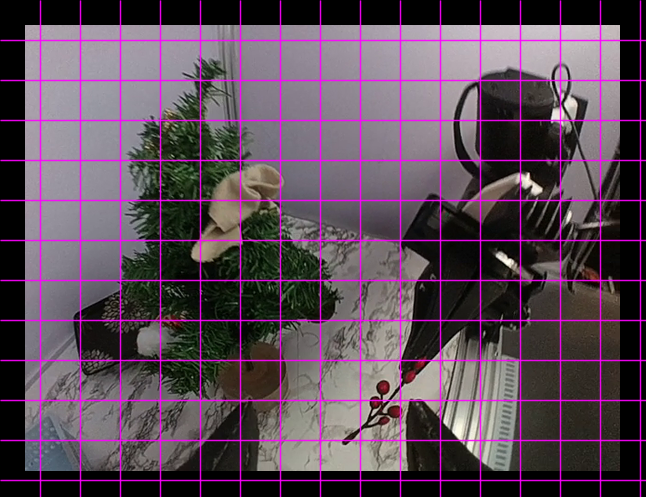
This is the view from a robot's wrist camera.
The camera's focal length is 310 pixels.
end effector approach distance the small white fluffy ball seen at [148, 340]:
17 centimeters
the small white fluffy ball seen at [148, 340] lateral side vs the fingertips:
left
